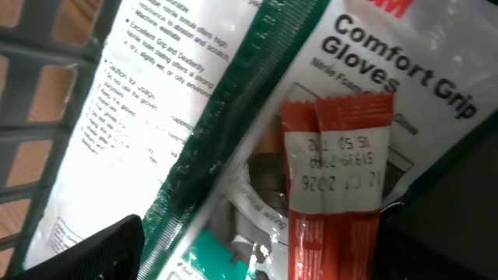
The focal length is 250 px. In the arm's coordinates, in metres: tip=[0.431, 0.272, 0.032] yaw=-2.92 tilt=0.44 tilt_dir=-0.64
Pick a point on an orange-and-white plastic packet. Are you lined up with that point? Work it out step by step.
Orange-and-white plastic packet: pixel (336, 155)
Where the gripper would land: (252, 223)
Gap right in the image ≈ 0.029 m
Gap up in the image ≈ 0.030 m
Image right, in the arm's axes = (cos(yaw), sin(yaw)) = (cos(-2.92), sin(-2.92)) = (-0.976, -0.220)
Image up, in the arm's axes = (-sin(yaw), cos(yaw)) = (0.220, -0.976)
Move = gap right × image right + gap up × image up = 0.029 × (-0.976, -0.220) + 0.030 × (0.220, -0.976) = (-0.022, -0.036) m
New position = tip + move = (0.431, 0.272) + (-0.022, -0.036) = (0.409, 0.236) m
Distance to move = √((-0.022)² + (-0.036)²) = 0.042 m
Lined up (within 0.02 m)? 0.042 ≥ 0.02, so no
